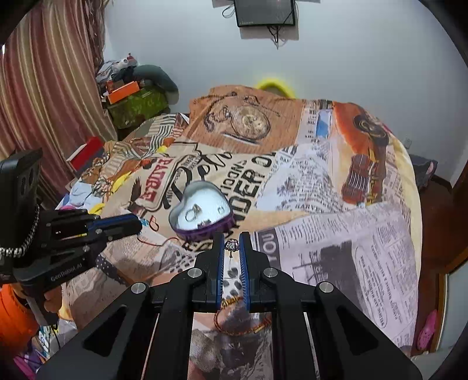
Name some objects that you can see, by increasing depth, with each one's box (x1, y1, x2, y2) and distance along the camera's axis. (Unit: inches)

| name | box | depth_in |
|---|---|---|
| silver ring | [185, 204, 202, 222] | 11.2 |
| heart-shaped tin box | [168, 181, 235, 241] | 11.3 |
| yellow round object | [111, 172, 131, 194] | 18.5 |
| red box | [67, 137, 104, 172] | 35.2 |
| yellow round object | [256, 78, 296, 99] | 44.6 |
| orange box | [108, 81, 140, 104] | 45.0 |
| green storage box | [108, 87, 168, 129] | 50.3 |

